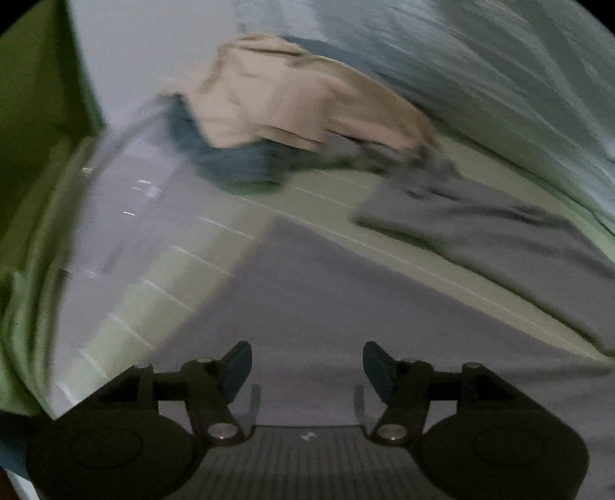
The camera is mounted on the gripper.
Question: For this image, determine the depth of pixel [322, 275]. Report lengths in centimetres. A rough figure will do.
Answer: 25 cm

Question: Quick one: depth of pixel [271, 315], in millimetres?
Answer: 226 mm

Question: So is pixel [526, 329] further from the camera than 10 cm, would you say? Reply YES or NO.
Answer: YES

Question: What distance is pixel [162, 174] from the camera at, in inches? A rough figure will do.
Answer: 13 in

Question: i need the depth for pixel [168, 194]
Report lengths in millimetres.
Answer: 319 mm

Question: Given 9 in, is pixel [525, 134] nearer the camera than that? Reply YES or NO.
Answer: NO

